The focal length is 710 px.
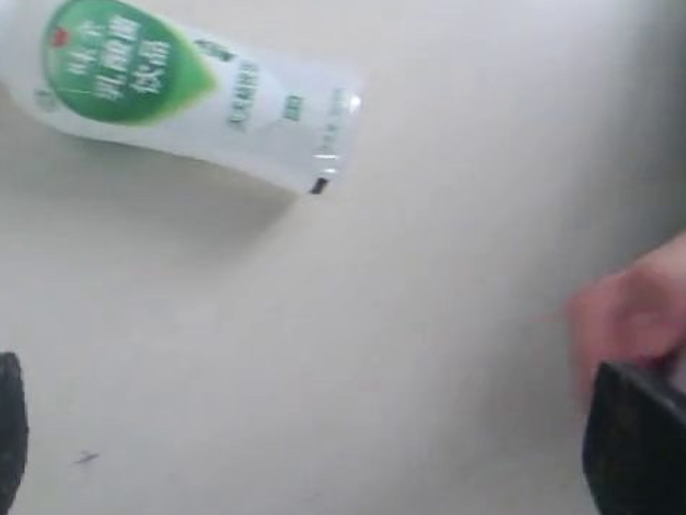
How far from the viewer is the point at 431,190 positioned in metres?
0.379

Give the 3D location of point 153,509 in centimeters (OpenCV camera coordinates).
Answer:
(-8.4, 11.1, 32.0)

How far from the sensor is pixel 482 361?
0.377 meters

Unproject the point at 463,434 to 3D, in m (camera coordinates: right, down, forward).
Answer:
(0.060, 0.089, 0.370)

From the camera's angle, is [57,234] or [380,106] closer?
[57,234]

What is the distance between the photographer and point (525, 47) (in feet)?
1.327

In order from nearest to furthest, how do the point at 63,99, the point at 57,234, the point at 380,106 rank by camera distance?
the point at 63,99 < the point at 57,234 < the point at 380,106

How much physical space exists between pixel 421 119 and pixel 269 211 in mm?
98

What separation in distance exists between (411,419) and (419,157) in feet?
0.442

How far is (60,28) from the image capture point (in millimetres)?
270

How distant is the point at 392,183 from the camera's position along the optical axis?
1.222 feet

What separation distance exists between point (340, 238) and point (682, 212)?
0.680 feet

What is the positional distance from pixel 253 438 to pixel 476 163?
0.605 ft

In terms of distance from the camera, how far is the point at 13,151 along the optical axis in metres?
0.319

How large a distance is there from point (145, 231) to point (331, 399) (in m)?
0.120

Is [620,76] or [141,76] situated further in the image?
[620,76]

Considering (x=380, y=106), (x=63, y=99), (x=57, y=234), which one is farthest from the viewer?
(x=380, y=106)

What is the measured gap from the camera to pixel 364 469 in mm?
352

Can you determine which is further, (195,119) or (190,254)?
(190,254)

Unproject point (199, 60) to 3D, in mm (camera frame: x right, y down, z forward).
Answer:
(-59, -81, 286)

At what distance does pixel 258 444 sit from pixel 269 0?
0.221 m

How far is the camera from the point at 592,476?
4.87 inches

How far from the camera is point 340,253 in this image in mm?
360
